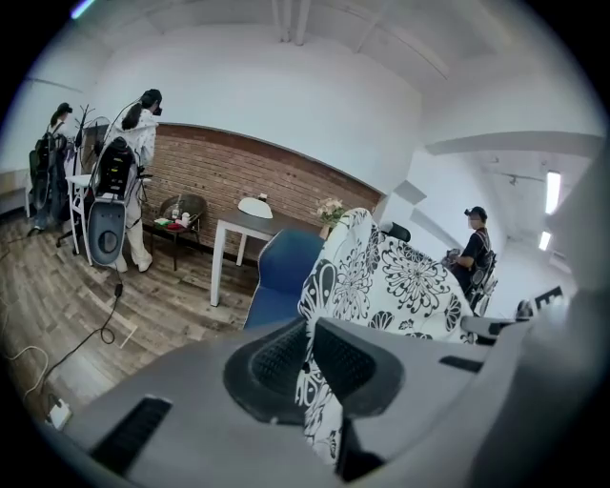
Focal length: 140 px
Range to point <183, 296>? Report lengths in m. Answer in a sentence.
The camera is separated from point <183, 296> by 1.01 m.
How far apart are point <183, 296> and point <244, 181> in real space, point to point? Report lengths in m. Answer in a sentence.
Point <244, 181> lies at a distance from point <183, 296> of about 1.31 m.
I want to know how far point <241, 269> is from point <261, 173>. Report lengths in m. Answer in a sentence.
Point <261, 173> lies at a distance from point <241, 269> of about 1.16 m.
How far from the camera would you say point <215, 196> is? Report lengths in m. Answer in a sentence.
Relative to the camera, point <215, 196> sits at a depth of 1.45 m.
